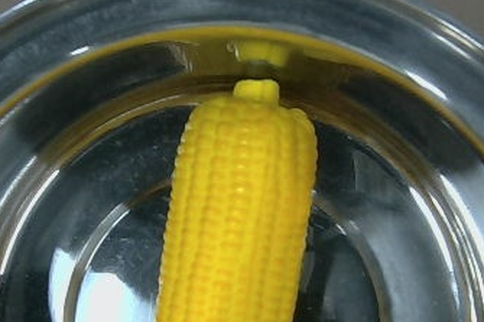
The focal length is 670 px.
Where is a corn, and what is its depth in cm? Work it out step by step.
Pixel: (247, 149)
Endpoints: (161, 290), (292, 309)
Apparent size = √((292 − 161)² + (309 − 290)²) = 132 px
True size ≈ 4.6 cm
Depth = focal length × true size ÷ apparent size = 670 × 4.6 ÷ 132 = 23.3 cm
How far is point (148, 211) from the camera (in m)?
0.279
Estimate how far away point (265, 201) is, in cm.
22.0
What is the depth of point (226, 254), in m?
0.220
